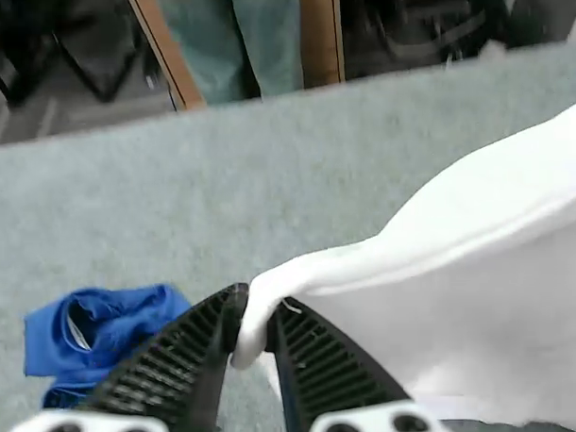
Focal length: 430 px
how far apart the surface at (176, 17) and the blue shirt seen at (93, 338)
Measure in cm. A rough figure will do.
I'd say 83 cm.
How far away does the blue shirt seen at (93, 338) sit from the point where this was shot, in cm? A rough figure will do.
It's 37 cm away.
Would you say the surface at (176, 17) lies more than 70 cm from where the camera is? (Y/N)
Y.
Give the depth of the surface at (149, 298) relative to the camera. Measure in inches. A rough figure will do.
17 in.
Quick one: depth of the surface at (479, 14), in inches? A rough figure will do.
About 62 in.
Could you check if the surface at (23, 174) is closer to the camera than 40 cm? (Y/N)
N.
